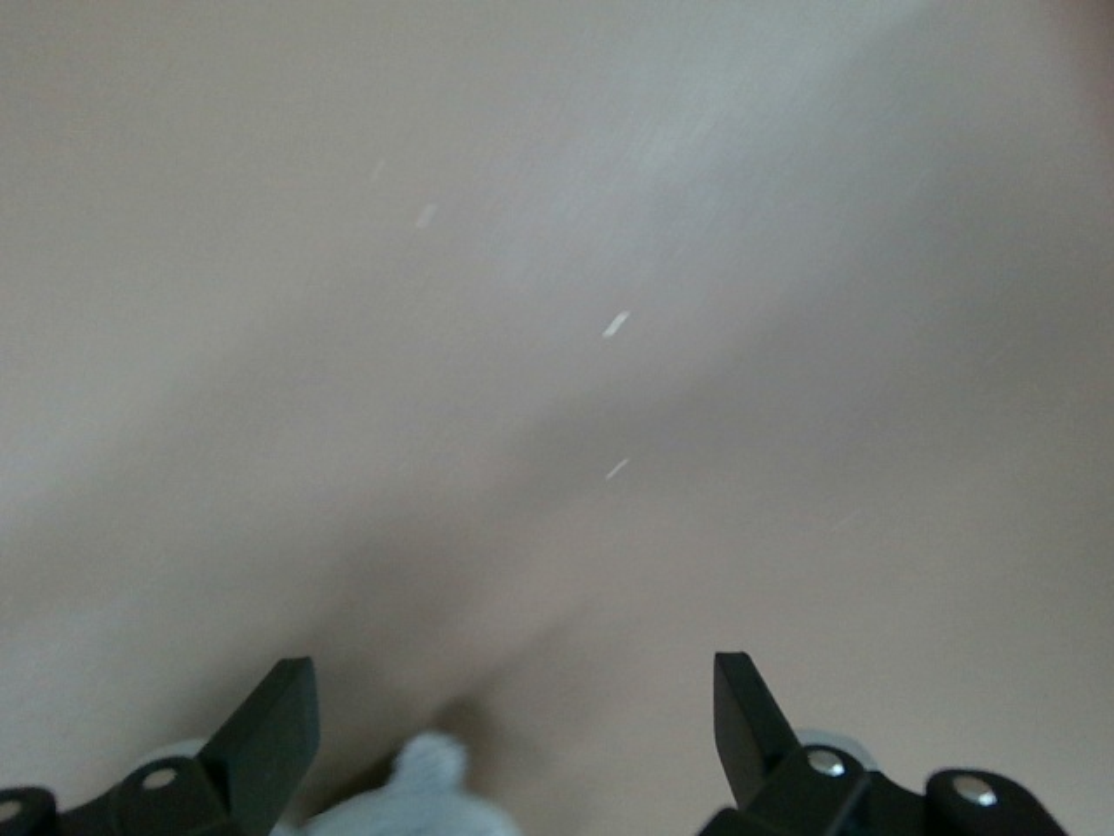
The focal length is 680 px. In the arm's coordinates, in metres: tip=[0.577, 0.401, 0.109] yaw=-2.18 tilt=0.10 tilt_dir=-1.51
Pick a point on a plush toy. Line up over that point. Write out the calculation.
Plush toy: pixel (418, 788)
Going straight down, the gripper lands at: (510, 555)
Gap right in the image ≈ -0.037 m
Gap up in the image ≈ -0.087 m
Image right, in the arm's axes = (cos(yaw), sin(yaw)) = (cos(-2.18), sin(-2.18)) = (-0.572, -0.820)
Image up, in the arm's axes = (-sin(yaw), cos(yaw)) = (0.820, -0.572)
Move = gap right × image right + gap up × image up = -0.037 × (-0.572, -0.820) + (-0.087) × (0.820, -0.572) = (-0.050, 0.080) m
New position = tip + move = (0.577, 0.401) + (-0.050, 0.080) = (0.527, 0.481) m
Distance to move = √((-0.050)² + 0.080²) = 0.094 m
Lined up before moving (within 0.02 m)? 0.094 ≥ 0.02, so no
